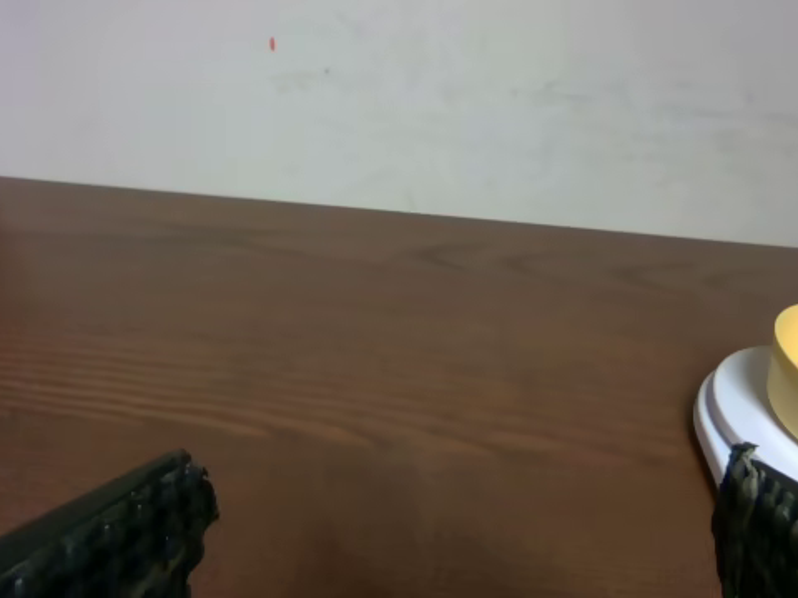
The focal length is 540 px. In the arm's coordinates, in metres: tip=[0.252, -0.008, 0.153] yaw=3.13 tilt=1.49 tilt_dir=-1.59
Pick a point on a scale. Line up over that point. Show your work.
Scale: at (765, 414)
Where the gripper would land: below the picture
Error right in the picture ≈ 0.185 m
Error up in the picture ≈ 0.169 m
Picture right, in the arm's axes = (cos(yaw), sin(yaw)) = (cos(3.13), sin(3.13)) = (-1.000, 0.012)
Picture up, in the arm's axes = (-sin(yaw), cos(yaw)) = (-0.012, -1.000)
Move = error right × picture right + error up × picture up = 0.185 × (-1.000, 0.012) + 0.169 × (-0.012, -1.000) = (-0.187, -0.167) m
Goal = tip + move = (0.252, -0.008) + (-0.187, -0.167) = (0.065, -0.175) m
Length of the move = √((-0.187)² + (-0.167)²) = 0.251 m
Lined up already (within 0.02 m)? 0.251 ≥ 0.02, so no
